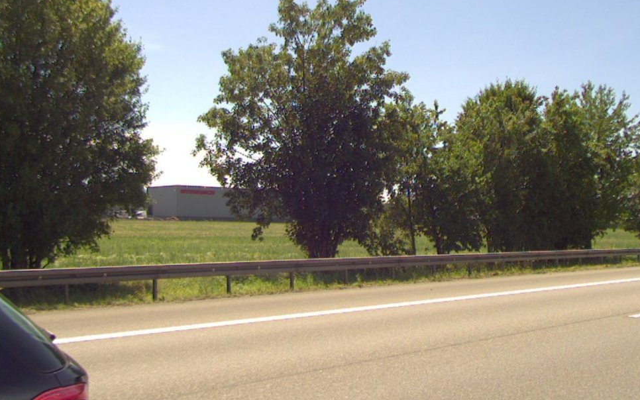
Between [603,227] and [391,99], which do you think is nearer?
[391,99]

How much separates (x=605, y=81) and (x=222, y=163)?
28.3 meters

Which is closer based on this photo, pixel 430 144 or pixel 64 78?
pixel 64 78

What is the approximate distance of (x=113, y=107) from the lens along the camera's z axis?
58.8ft

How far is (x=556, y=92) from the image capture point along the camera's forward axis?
114 feet

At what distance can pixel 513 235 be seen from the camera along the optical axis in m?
30.0

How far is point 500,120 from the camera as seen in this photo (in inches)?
1276

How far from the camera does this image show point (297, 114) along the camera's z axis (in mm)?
23712

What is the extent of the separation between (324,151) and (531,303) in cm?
1110

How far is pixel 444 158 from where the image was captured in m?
28.2

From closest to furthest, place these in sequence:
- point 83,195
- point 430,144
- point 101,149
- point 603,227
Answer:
point 83,195, point 101,149, point 430,144, point 603,227

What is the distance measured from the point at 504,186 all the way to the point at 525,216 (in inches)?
90.7

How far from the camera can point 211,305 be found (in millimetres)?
12396

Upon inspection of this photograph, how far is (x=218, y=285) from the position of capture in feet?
56.9

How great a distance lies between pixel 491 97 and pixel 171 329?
26.0 meters

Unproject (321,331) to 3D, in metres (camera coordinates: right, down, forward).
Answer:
(0.02, 1.82, 9.38)

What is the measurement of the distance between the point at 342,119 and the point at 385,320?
13771mm

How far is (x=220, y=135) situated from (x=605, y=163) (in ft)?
70.9

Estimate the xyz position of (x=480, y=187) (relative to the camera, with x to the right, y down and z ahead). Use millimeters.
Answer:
(6948, -485, 28921)

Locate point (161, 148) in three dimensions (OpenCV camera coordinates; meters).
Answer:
(-4.87, -1.53, 20.04)

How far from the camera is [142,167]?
19.4 metres

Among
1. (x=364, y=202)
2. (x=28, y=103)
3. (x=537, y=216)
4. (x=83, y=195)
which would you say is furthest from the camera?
(x=537, y=216)
